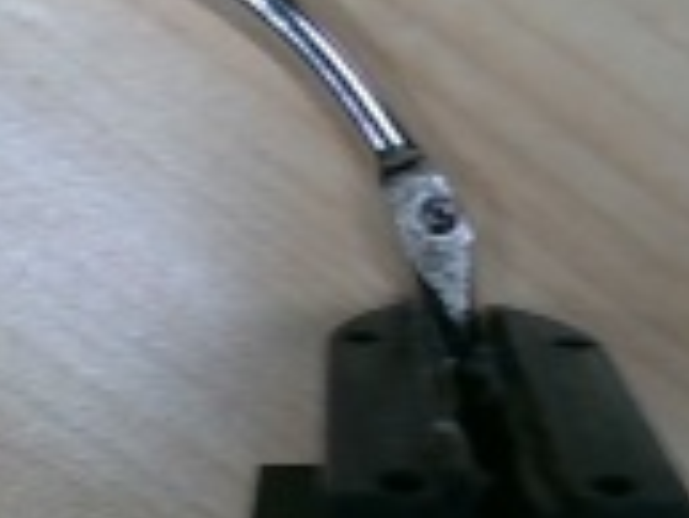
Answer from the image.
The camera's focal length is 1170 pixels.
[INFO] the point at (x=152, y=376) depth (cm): 10.9
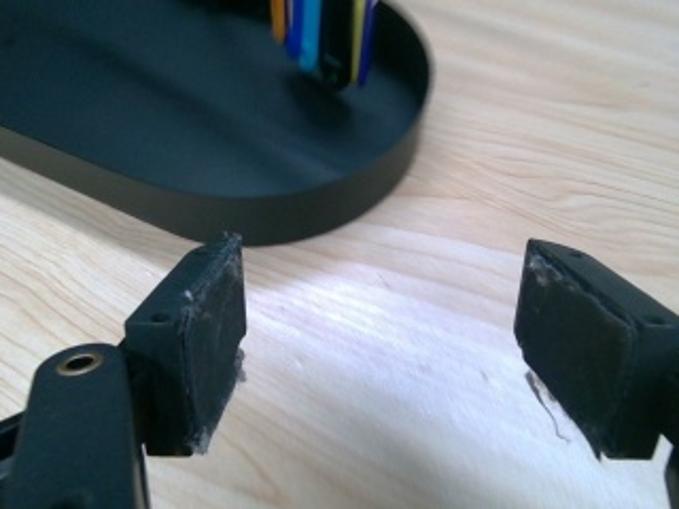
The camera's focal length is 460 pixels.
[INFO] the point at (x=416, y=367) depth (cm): 15.7
